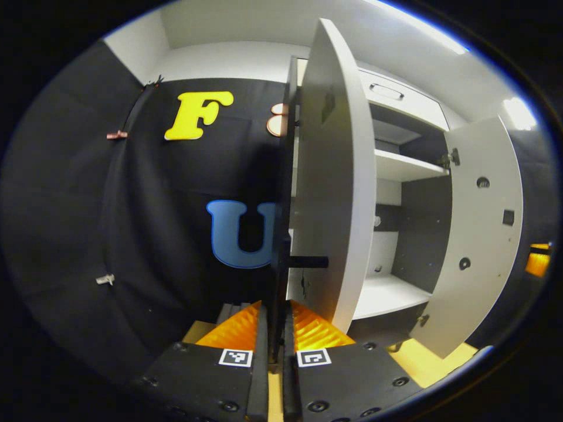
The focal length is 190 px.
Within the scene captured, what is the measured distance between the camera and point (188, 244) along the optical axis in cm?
31.6

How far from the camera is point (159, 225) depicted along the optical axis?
311mm

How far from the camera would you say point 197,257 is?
1.048 feet

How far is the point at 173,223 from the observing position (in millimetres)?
312

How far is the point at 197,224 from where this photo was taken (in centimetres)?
31.1
